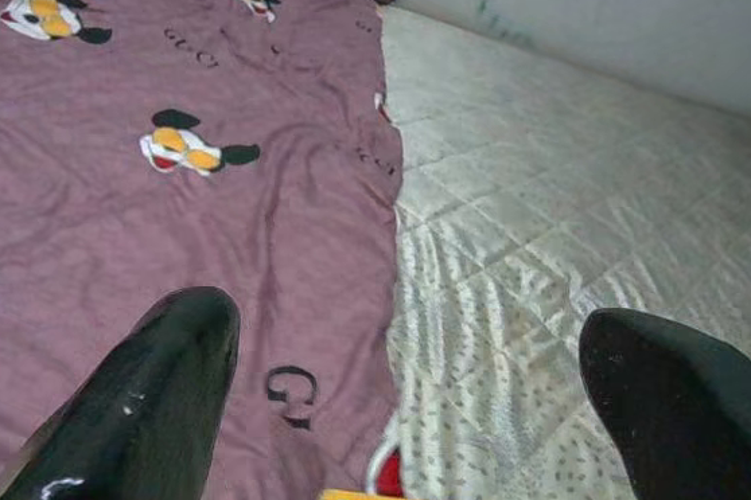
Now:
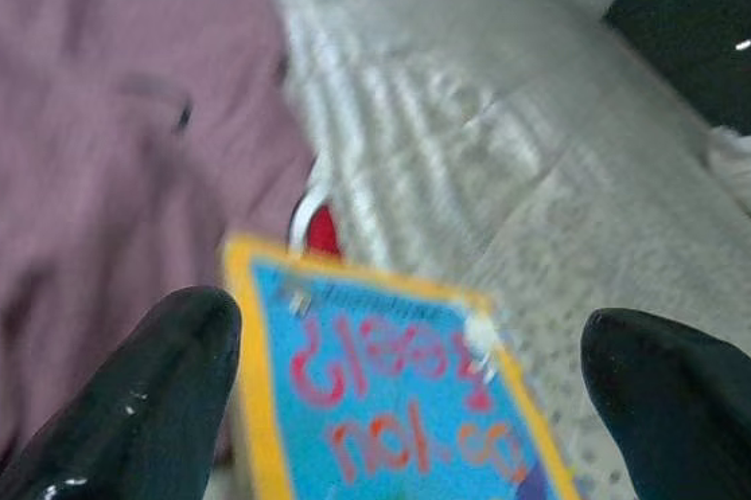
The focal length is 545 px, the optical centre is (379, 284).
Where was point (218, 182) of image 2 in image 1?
[326, 444]
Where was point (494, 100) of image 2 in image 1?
[581, 288]
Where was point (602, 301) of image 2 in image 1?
out of view
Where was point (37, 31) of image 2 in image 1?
[241, 347]
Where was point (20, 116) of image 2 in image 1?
[227, 449]
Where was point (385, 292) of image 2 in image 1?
out of view
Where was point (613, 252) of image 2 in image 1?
hidden
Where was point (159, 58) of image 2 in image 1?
[304, 345]
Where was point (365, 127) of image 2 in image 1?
[449, 350]
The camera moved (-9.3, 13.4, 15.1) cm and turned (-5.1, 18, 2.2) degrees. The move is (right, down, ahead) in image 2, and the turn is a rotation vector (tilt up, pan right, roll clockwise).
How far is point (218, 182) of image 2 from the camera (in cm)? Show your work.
Match in image 1: (326, 444)
Lens distortion: small
Corrected for the turn = (326, 444) rotated by (5.1, -18, -2.2) degrees = (151, 408)
Disparity in y = 408 - 182 = 226 px
Pixels from centre = 408 - 284 = 124 px
Depth = (focal length · move down - pixels from centre · move ahead) / disparity = (545 · 13.4 - 124 · 15.1) / 226 = (7303 - 1872.4) / 226 = 5430.6 / 226 = 24.0 cm
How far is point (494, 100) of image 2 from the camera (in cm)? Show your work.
Match in image 1: (581, 288)
Lens distortion: small
Corrected for the turn = (581, 288) rotated by (5.1, -18, -2.2) degrees = (401, 236)
Disparity in y = 236 - 100 = 136 px
Pixels from centre = 236 - 284 = -48 px
Depth = (focal length · move down - pixels from centre · move ahead) / disparity = (545 · 13.4 - (-48) · 15.1) / 136 = (7303 - (-724.8)) / 136 = 8027.8 / 136 = 59.0 cm
